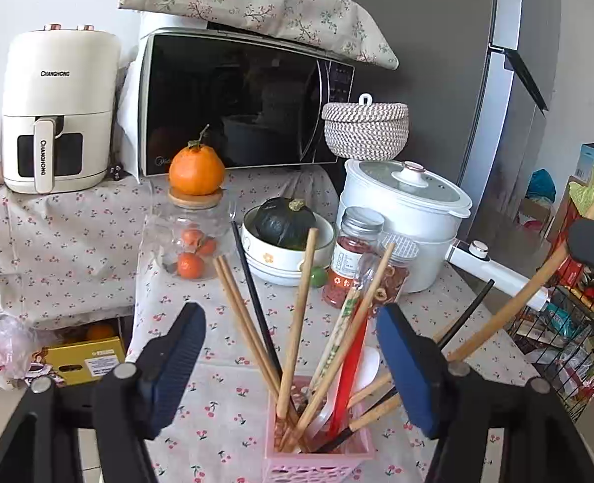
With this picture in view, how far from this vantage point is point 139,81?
397 mm

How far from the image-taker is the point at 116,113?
0.489 meters

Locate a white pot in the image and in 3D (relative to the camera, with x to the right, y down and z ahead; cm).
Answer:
(404, 215), at (15.6, -3.7, 42.7)

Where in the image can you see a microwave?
(244,100)

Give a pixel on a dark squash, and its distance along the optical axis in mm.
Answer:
[286, 240], 465 mm

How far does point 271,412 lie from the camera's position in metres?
0.198

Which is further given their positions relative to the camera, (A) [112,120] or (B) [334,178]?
(B) [334,178]

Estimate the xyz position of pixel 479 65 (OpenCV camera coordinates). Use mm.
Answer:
(423, -396, 531)

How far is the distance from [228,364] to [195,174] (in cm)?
24.8

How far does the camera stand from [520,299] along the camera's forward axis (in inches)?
5.24

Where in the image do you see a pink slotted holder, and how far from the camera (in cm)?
[319,466], 18.5 cm

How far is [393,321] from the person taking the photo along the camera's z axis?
0.336ft

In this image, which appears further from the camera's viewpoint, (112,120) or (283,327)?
(112,120)

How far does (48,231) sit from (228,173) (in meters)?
0.377

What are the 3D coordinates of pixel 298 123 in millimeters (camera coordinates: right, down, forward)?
(4, -247, 613)

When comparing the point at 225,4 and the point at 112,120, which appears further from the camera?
the point at 112,120

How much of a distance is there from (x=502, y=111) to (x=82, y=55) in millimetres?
825

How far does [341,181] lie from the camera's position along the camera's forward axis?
2.747ft

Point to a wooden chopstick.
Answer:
(304, 285)

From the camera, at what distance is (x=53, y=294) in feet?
1.415

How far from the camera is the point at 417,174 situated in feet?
1.589

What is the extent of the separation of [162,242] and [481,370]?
1.670 feet
